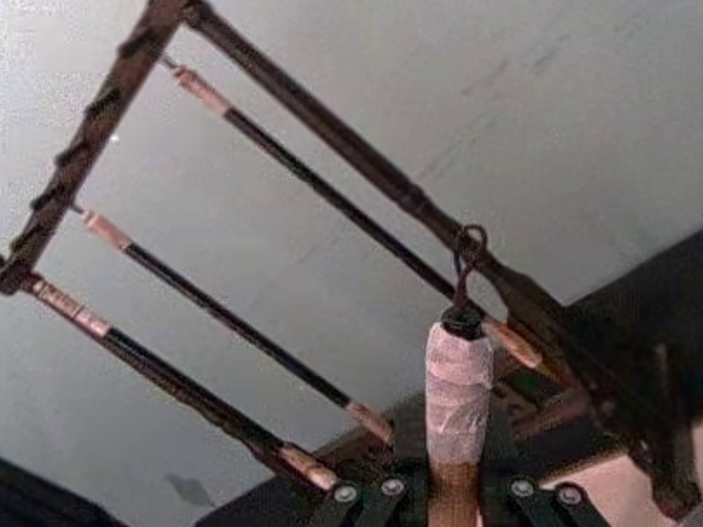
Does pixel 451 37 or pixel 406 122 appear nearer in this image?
pixel 451 37

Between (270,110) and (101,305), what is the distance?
0.337m

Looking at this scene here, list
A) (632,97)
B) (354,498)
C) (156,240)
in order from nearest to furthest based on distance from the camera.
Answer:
(354,498), (632,97), (156,240)

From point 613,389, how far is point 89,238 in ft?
1.653

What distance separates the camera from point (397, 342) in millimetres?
634

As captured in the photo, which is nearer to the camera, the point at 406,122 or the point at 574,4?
the point at 574,4

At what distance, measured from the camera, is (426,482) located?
0.147 metres

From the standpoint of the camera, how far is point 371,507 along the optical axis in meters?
0.134

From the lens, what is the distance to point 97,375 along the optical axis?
822mm

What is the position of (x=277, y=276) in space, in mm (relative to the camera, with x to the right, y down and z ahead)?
(-64, 11, 620)

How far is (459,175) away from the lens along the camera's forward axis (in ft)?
1.604

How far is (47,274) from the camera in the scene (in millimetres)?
718

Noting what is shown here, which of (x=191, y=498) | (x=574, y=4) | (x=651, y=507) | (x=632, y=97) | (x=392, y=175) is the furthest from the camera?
(x=191, y=498)

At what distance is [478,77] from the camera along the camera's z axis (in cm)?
43.2

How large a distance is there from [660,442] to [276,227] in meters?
0.349

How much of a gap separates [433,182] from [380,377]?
0.805ft

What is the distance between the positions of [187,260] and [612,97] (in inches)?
15.78

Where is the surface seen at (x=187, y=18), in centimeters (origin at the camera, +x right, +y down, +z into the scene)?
(-6.7, -10.1, 28.1)

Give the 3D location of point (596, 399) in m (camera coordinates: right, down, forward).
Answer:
(0.118, 0.065, 0.323)

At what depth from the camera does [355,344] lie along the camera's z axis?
2.143 ft

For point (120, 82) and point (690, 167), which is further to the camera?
point (690, 167)

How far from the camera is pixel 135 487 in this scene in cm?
100.2

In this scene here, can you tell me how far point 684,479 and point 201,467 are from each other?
69.2 cm
